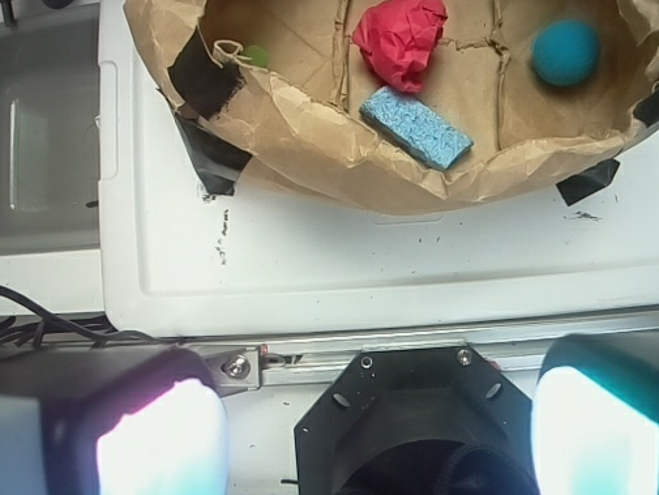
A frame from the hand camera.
The breadth of the blue ball is about 4 cm.
